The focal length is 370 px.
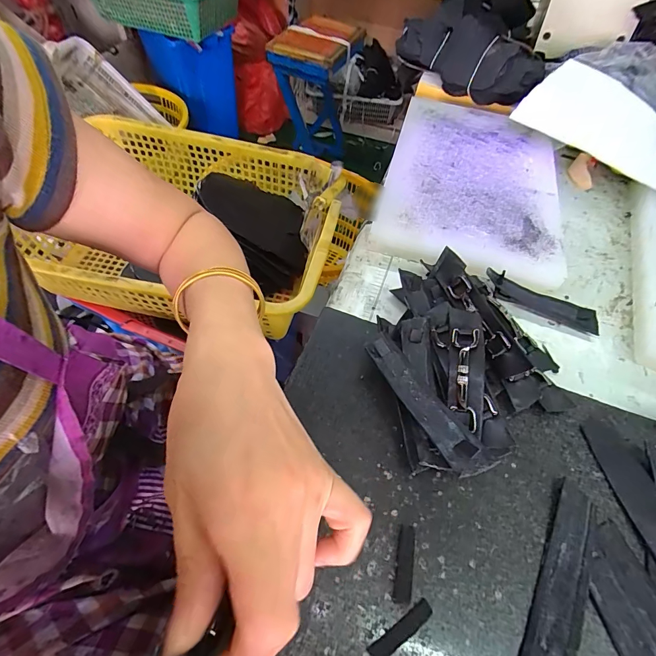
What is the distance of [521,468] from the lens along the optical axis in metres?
0.256

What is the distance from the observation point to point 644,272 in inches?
14.87

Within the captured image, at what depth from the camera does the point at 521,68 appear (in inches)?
20.48

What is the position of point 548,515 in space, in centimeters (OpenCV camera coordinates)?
(14.4, 12.2, 24.0)

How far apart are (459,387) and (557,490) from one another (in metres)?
0.091

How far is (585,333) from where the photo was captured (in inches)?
13.73

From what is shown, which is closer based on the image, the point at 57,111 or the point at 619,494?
the point at 57,111

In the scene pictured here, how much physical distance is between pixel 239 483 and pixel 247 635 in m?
0.042

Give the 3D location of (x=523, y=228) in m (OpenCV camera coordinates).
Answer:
(0.208, -0.105, 0.390)

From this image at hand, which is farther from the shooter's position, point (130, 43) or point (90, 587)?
point (130, 43)

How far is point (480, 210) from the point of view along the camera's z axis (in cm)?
40.2

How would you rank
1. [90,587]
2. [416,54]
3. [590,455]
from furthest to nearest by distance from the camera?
[416,54] > [90,587] > [590,455]

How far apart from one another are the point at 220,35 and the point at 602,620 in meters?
1.841

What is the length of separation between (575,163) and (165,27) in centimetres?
144.8

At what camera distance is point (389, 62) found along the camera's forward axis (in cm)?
175.5

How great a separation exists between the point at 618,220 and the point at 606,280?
0.383 ft

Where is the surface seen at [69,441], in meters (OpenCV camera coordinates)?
(-0.162, 0.071, 0.230)

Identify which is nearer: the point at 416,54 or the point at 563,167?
the point at 563,167

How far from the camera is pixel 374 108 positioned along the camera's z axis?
1794mm

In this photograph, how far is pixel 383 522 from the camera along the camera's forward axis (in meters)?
0.232

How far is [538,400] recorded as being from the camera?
27.6 cm

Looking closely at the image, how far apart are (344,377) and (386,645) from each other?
0.522 ft

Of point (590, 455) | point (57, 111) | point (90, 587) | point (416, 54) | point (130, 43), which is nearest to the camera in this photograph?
point (57, 111)
